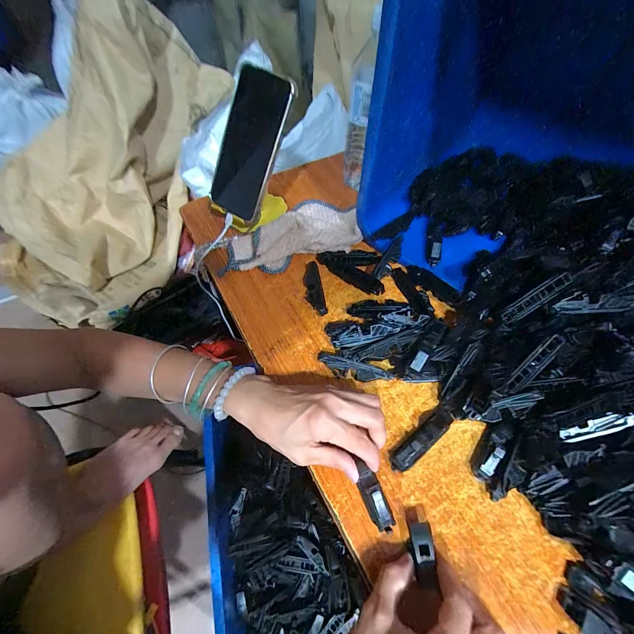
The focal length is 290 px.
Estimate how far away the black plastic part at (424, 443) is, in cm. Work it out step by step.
Edge pixels: (449, 412), (392, 469)
Real size ≈ 7.7 cm
Apparent size = √((449 − 392)² + (469 − 412)²) = 81 px
Depth = focal length × real size / apparent size = 290 × 7.7 / 81 = 27.6 cm
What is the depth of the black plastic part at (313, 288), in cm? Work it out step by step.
Edge pixels: (308, 263), (320, 316)
Real size ≈ 7.1 cm
Apparent size = √((320 − 308)² + (316 − 263)²) = 54 px
Depth = focal length × real size / apparent size = 290 × 7.1 / 54 = 38.1 cm
